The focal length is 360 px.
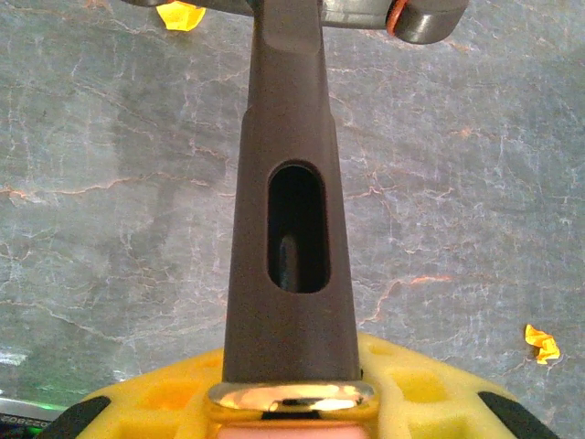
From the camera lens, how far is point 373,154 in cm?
35.5

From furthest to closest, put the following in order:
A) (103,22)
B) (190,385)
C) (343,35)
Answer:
(343,35) → (103,22) → (190,385)

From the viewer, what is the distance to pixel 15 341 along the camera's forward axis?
0.231 m

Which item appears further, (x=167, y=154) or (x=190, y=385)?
(x=167, y=154)

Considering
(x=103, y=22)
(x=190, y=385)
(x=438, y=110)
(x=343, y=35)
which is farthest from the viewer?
(x=438, y=110)

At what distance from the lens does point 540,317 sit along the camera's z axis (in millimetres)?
442

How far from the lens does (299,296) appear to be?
62 mm

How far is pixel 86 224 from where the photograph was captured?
25.2 cm

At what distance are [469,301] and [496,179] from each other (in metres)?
0.149

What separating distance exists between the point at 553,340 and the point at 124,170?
0.501 meters

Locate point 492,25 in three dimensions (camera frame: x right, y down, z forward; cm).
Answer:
(25.3, -24.2, 44.1)

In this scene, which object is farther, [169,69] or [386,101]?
[386,101]

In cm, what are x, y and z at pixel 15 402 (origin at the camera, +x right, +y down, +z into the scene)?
(-17.5, 11.7, 22.9)

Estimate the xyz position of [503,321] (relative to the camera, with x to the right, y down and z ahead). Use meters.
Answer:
(0.250, 0.117, 0.414)

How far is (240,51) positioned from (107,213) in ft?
0.566

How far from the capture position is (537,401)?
1.409 ft

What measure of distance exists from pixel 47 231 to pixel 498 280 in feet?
1.470

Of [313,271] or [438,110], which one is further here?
[438,110]

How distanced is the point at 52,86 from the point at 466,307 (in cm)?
43.1

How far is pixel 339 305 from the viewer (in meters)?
0.064

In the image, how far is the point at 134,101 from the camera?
0.884ft

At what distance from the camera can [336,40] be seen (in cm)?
34.6
